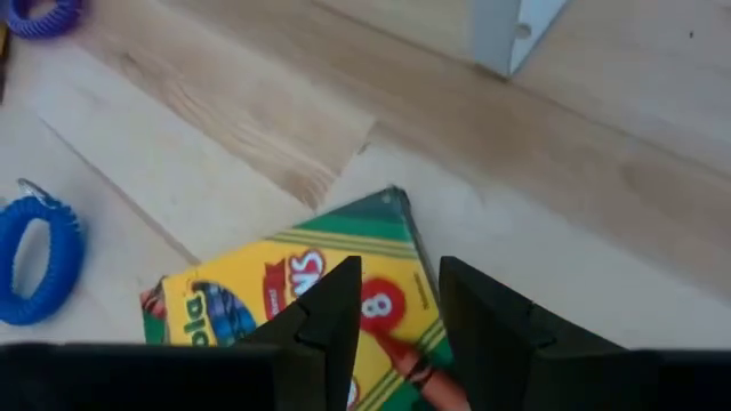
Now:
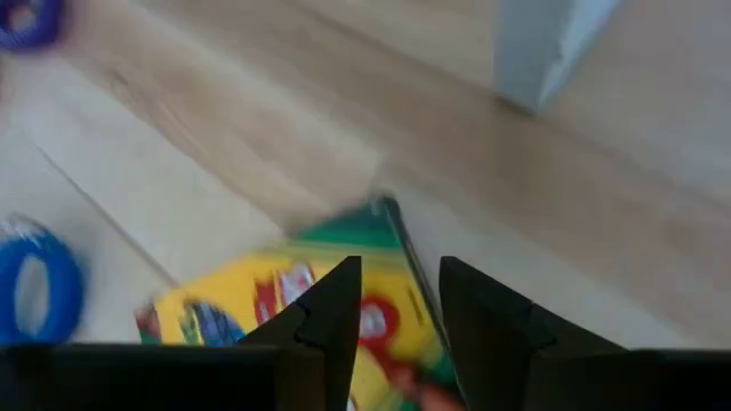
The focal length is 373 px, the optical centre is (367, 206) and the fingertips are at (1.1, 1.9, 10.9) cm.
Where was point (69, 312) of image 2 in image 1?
[66, 279]
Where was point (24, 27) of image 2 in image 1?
[42, 15]
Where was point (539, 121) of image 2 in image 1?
[513, 86]
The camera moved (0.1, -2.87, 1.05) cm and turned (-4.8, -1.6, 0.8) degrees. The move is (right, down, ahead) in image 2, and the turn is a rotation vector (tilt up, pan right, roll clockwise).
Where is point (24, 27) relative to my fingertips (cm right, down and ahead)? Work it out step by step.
Match in image 1: (42, 15)
Lens distortion: small
Without the rotation = (42, 15) rotated by (4.8, 1.6, -0.8) degrees = (42, -16)
Parallax in y = -16 - 27 = -43 px
Pixels from centre = -16 - 206 = -222 px
Depth = (focal length × move down - pixels from centre × move ahead) / parallax = (373 × (-2.87) - (-222) × 1.05) / (-43) = (-1070.51 - (-233.1)) / (-43) = -837.41 / (-43) = 19.5 cm
Right of the camera = (x - centre x) × depth / focal length = (24 - 367) × 19.5 / 373 = -17.9 cm
Down from the camera = (y - centre y) × depth / focal length = (27 - 206) × 19.5 / 373 = -9.4 cm
Offset = (right, down, depth) - fingertips = (-17.9, -9.4, 19.5) - (1.1, 1.9, 10.9) = (-19.0, -11.3, 8.6) cm
Between the fingers? no
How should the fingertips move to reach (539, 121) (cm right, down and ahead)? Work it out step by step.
Match in image 1: (513, 86)
Lens distortion: small
Without the rotation = (513, 86) rotated by (4.8, 1.6, -0.8) degrees = (528, 47)
Parallax in y = 47 - 121 = -74 px
Pixels from centre = 47 - 206 = -159 px
Depth = (focal length × move down - pixels from centre × move ahead) / parallax = (373 × (-2.87) - (-159) × 1.05) / (-74) = (-1070.51 - (-166.95)) / (-74) = -903.56 / (-74) = 12.2 cm
Right of the camera = (x - centre x) × depth / focal length = (539 - 367) × 12.2 / 373 = 5.6 cm
Down from the camera = (y - centre y) × depth / focal length = (121 - 206) × 12.2 / 373 = -2.8 cm
Offset = (right, down, depth) - fingertips = (5.6, -2.8, 12.2) - (1.1, 1.9, 10.9) = (4.5, -4.7, 1.3) cm
Between the fingers? no
